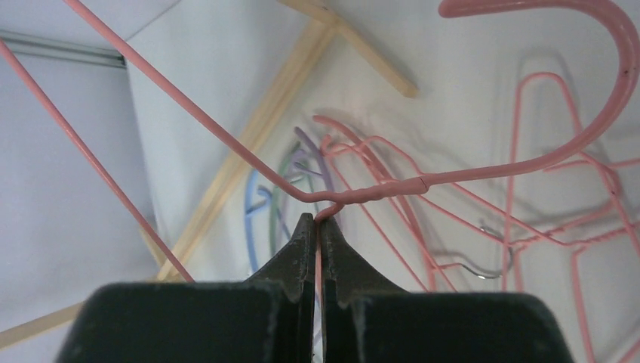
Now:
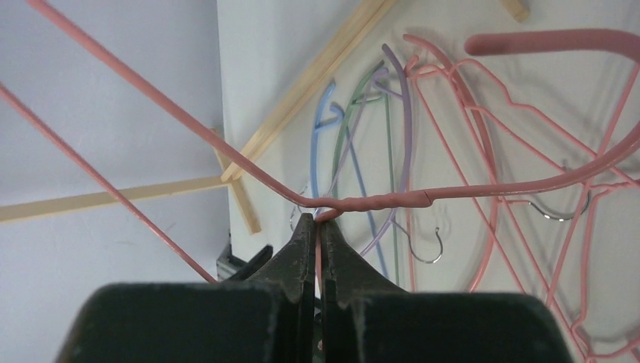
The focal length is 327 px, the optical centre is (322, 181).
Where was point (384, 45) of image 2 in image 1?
[296, 128]
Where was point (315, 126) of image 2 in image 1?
[247, 211]
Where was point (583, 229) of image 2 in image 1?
[513, 284]
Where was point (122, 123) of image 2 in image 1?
[34, 239]
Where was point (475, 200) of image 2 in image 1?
[412, 268]
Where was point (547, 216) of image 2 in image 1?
[481, 276]
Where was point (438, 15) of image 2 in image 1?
[340, 96]
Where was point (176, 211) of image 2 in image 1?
hidden
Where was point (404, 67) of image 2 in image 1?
[319, 147]
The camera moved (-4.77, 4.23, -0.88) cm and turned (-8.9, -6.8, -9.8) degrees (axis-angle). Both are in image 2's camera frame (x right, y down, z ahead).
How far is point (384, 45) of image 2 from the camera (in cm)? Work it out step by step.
In image 1: (296, 128)
Lens distortion: small
Corrected for the turn = (296, 128) rotated by (8.9, 6.8, 9.8) degrees = (349, 74)
Shift in x = 349 - 384 = -35 px
Pixels from centre = 349 - 322 = 27 px
Depth = (focal length * move right - pixels from centre * move ahead) / shift = (327 * (-4.77) - 27 * (-0.88)) / (-35) = (-1559.79 - (-23.76)) / (-35) = -1536.03 / (-35) = 43.9 cm
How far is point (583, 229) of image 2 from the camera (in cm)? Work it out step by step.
In image 1: (513, 284)
Lens distortion: small
Corrected for the turn = (513, 284) rotated by (8.9, 6.8, 9.8) degrees = (541, 271)
Shift in x = 541 - 583 = -42 px
Pixels from centre = 541 - 322 = 219 px
Depth = (focal length * move right - pixels from centre * move ahead) / shift = (327 * (-4.77) - 219 * (-0.88)) / (-42) = (-1559.79 - (-192.72)) / (-42) = -1367.07 / (-42) = 32.5 cm
